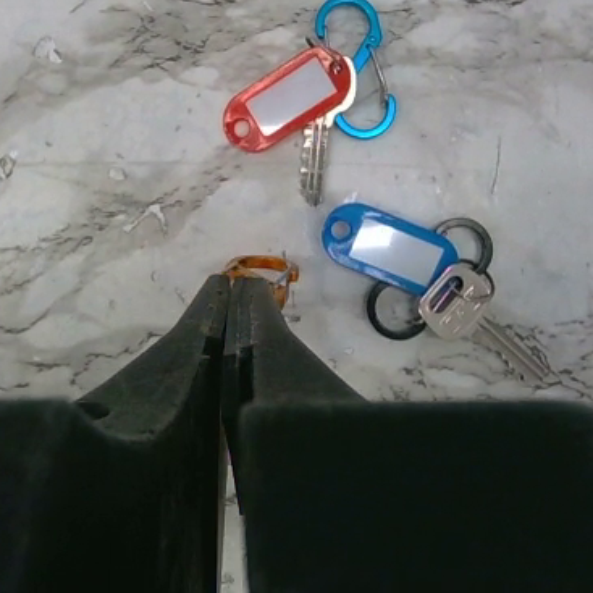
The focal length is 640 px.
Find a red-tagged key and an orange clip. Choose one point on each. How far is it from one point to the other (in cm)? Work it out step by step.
Red-tagged key: at (309, 86), depth ≈ 22.1 cm
Orange clip: at (272, 262), depth ≈ 22.5 cm
Offset across the image ≈ 6.3 cm
Depth offset = 22.5 - 22.1 = 0.4 cm
Total distance = √(offset across the image² + depth offset²) = √(6.3² + 0.4²) = 6.3 cm
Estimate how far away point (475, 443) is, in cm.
3.3
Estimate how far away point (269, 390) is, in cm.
8.2
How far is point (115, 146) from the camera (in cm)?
23.1
